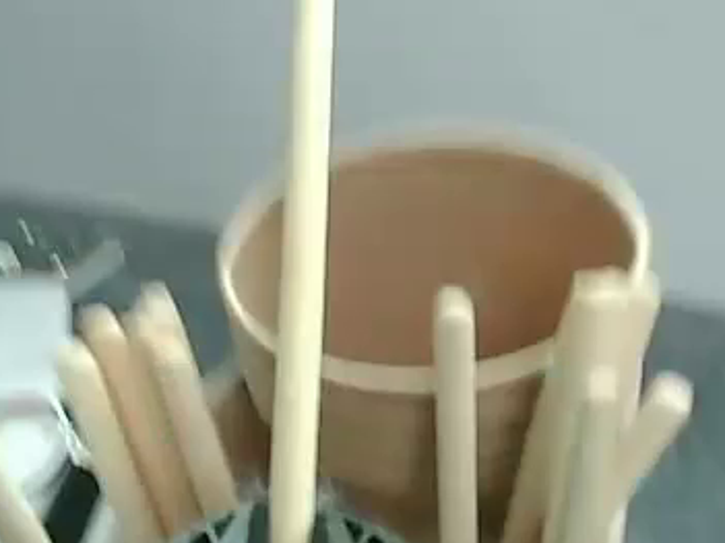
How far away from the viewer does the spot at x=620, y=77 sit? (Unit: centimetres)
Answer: ~39.5 cm.
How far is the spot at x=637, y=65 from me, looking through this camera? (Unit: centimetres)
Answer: ~39.0 cm.
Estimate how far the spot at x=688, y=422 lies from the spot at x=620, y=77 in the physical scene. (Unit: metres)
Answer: ~0.144 m.
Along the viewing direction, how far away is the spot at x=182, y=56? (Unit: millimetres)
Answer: ~484 mm.
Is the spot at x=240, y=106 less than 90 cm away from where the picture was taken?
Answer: Yes.
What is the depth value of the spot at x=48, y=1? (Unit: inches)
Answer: ~19.8 in.
